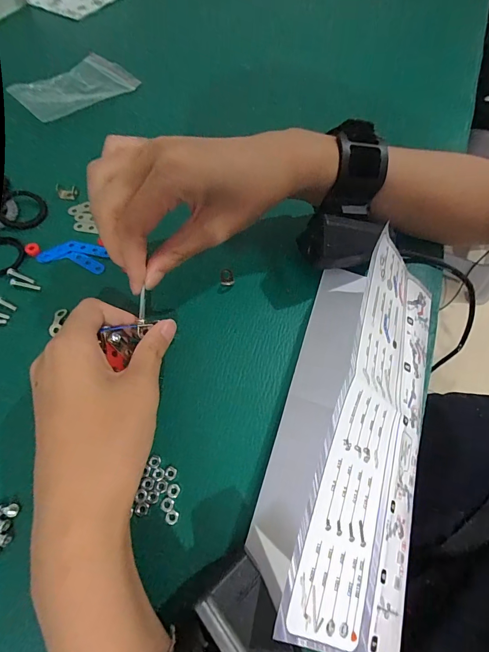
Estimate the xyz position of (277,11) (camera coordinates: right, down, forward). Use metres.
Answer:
(0.078, -0.755, 0.851)

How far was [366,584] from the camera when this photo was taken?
160 millimetres

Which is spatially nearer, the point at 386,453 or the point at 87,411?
the point at 87,411

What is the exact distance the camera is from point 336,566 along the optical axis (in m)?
0.155

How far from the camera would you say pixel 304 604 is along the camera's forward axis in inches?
5.58

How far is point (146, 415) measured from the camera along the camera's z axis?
0.573 ft

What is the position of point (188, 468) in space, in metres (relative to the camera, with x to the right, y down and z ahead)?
(-0.033, 0.084, 0.205)

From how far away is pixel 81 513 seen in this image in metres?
0.137

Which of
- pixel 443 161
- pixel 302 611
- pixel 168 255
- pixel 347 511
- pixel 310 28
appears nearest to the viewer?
pixel 302 611

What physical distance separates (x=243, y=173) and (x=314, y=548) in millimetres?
195

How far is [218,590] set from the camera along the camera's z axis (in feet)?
0.479

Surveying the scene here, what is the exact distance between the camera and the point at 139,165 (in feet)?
0.631

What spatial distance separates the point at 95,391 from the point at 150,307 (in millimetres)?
99

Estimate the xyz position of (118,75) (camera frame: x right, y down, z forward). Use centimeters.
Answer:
(-14.1, -28.1, 39.3)

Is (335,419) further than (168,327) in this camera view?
No

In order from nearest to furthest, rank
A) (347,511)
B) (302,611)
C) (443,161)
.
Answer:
(302,611)
(347,511)
(443,161)

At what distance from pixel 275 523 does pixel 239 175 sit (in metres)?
0.197

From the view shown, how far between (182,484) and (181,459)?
14 mm

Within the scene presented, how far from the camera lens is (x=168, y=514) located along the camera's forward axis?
0.623 ft

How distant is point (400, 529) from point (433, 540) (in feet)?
0.593

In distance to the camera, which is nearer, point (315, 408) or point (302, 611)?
point (302, 611)

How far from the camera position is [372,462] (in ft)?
0.595

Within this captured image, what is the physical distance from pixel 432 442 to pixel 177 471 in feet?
0.874
